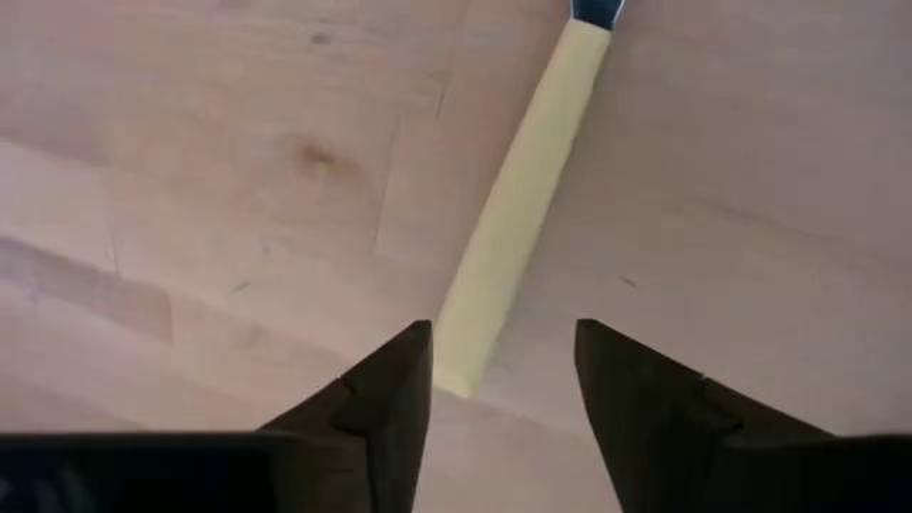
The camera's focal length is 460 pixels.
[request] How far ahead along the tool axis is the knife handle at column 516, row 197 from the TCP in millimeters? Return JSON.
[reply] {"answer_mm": 30}
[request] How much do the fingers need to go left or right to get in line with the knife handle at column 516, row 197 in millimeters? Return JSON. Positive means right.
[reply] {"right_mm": 5}
